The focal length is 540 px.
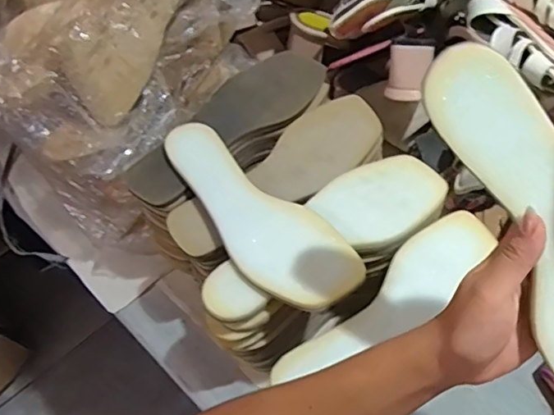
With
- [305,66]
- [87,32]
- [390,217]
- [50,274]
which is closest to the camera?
[390,217]

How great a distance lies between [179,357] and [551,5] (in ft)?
1.925

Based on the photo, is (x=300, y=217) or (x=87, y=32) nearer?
(x=300, y=217)

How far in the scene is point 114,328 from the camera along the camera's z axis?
1.489m

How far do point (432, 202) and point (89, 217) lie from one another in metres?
0.407

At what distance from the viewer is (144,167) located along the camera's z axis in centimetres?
55.3

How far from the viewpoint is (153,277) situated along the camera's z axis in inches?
26.94

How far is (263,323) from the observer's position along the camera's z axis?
48.1cm

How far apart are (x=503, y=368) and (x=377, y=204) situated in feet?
0.754

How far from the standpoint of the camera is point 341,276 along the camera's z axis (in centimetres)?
44.0

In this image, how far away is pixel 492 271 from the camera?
0.270 metres

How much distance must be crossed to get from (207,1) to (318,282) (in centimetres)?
32.4

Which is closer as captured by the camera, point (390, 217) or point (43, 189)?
point (390, 217)

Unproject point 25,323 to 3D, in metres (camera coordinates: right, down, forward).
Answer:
(-0.658, 0.317, 1.544)

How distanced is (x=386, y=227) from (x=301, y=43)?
355 millimetres

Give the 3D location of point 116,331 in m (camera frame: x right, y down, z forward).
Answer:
(-0.410, 0.333, 1.480)

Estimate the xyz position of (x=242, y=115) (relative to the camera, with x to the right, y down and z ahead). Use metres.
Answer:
(-0.031, -0.095, 0.580)

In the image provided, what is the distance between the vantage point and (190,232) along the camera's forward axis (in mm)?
512

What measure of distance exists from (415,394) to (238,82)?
1.318 ft

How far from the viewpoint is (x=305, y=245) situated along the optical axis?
1.536ft

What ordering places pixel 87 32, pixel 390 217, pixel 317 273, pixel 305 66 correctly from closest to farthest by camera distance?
pixel 317 273, pixel 390 217, pixel 87 32, pixel 305 66

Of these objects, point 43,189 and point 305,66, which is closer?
point 305,66

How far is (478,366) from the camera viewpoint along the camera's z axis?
0.283m
